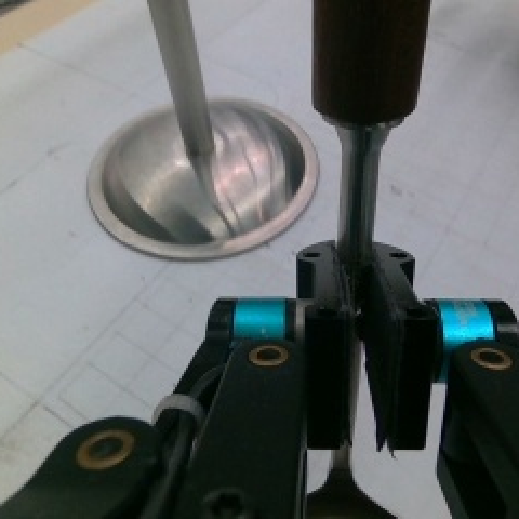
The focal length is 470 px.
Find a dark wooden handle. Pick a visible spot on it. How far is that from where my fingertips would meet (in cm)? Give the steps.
Where the fingertips would meet: pixel (345, 290), depth ≈ 11.4 cm
Dark wooden handle: pixel (370, 31), depth ≈ 8.1 cm
Forward = object depth − fingertip depth = 8.1 − 11.4 = -3.3 cm
Right of the fingertips ≈ 0.2 cm
Down from the fingertips ≈ -4.7 cm
Distance = √(forward² + right² + down²) = √((-3.3)² + 0.2² + (-4.7)²) = 5.7 cm
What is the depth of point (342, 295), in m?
0.087
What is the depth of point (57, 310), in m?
0.246
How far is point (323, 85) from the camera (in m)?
0.090
